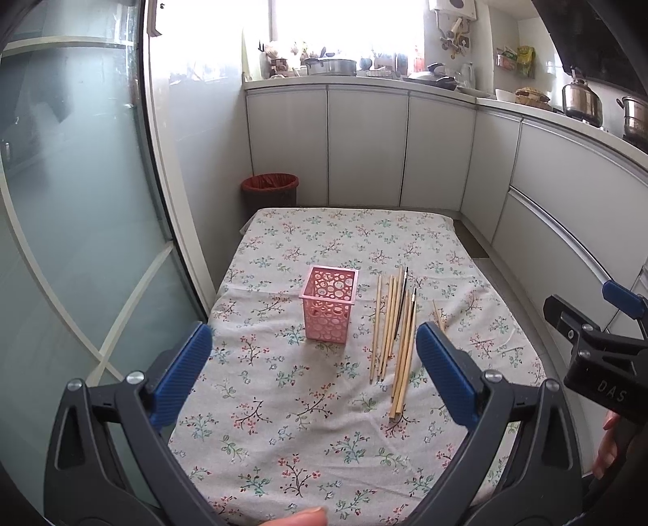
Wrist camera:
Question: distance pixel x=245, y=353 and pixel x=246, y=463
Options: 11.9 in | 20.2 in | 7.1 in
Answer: 7.1 in

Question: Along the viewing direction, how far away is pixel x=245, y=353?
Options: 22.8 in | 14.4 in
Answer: 14.4 in

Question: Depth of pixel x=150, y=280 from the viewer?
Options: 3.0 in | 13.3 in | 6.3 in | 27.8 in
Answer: 13.3 in

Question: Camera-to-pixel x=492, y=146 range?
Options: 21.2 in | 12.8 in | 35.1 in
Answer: 35.1 in

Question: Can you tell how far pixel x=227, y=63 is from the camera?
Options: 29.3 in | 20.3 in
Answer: 29.3 in

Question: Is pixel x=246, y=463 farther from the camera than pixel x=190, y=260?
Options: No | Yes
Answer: No

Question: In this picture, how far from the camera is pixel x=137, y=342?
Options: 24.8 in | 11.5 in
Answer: 11.5 in

